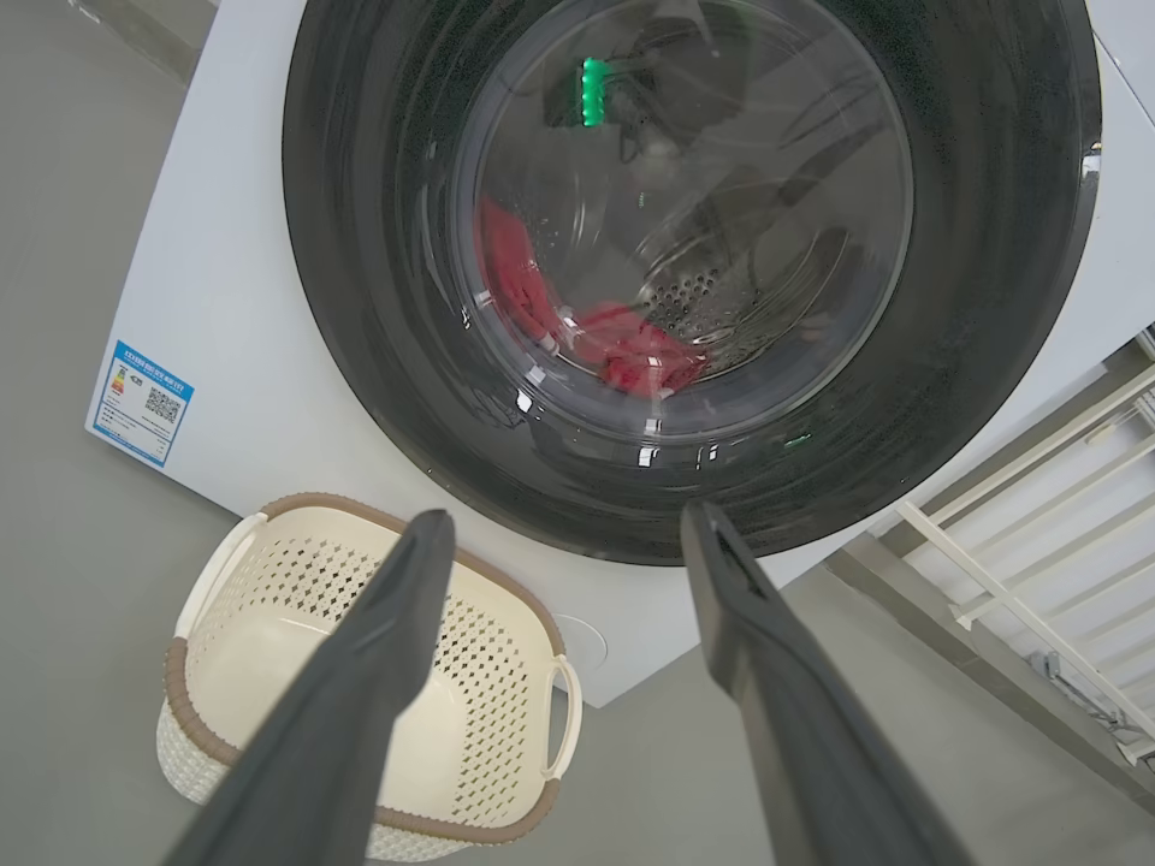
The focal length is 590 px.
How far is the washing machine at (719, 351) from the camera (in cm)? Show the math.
Actual size ~ 71.2 cm
Edge pixels: (106, 351), (1111, 351)
Apparent size = 1111 - 106 = 1005 px
Distance = focal length * actual size / apparent size = 590 * 71.2 / 1005 = 41.8 cm
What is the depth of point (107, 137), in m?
0.765
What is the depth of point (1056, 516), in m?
1.316
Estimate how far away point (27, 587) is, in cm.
40.3
